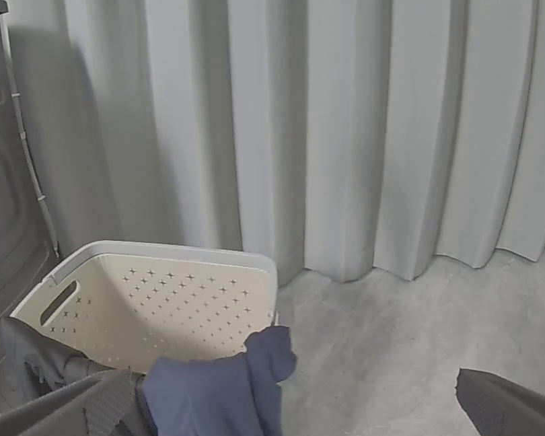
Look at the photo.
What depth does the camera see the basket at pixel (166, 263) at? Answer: About 24.0 in from the camera.
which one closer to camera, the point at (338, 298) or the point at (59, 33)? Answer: The point at (59, 33) is closest.
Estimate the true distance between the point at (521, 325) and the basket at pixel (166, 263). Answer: The distance is about 35.3 in.
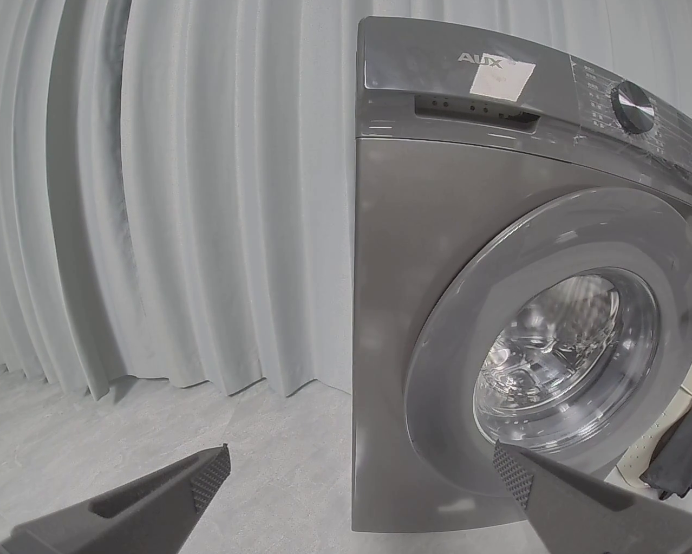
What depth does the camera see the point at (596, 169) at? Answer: About 8.7 in from the camera.
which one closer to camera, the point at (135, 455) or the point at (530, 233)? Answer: The point at (530, 233) is closest.
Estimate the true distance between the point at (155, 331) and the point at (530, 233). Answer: The distance is about 41.3 in.
